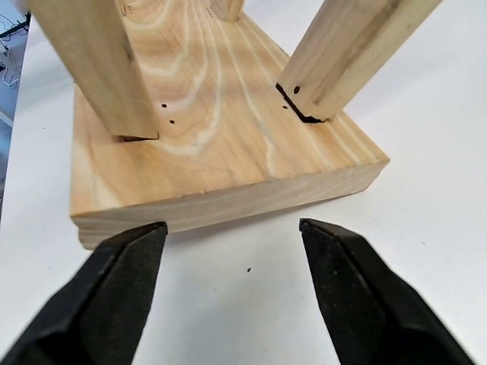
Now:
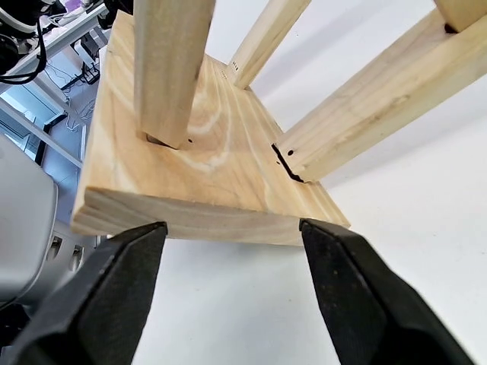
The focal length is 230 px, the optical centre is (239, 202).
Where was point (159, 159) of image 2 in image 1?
moved
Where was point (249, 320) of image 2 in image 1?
[162, 312]
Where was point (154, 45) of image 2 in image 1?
moved
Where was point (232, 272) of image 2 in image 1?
hidden
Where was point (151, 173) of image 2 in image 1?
moved
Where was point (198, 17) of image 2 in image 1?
moved
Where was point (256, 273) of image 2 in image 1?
[178, 256]
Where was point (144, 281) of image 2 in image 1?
on the gripper
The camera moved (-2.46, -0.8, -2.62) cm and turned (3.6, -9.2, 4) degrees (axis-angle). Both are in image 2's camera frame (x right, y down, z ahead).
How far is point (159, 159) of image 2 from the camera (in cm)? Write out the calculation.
In image 1: it moved, so can't triangulate
Depth ≈ 9.8 cm
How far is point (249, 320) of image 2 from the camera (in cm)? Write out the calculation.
In image 1: (162, 312)
Lens distortion: small
Corrected for the turn = (162, 312) rotated by (-3.6, 9.2, -4) degrees = (208, 330)
Disparity in x = 208 − 249 = -41 px
Pixels from centre = 208 − 239 = -31 px
Depth = (focal length × move right − pixels from centre × move ahead) ÷ disparity = (230 × (-2.46) − (-31) × (-2.62)) ÷ (-41) = (-565.8 − 81.22) ÷ (-41) = -647.02 ÷ (-41) = 15.8 cm
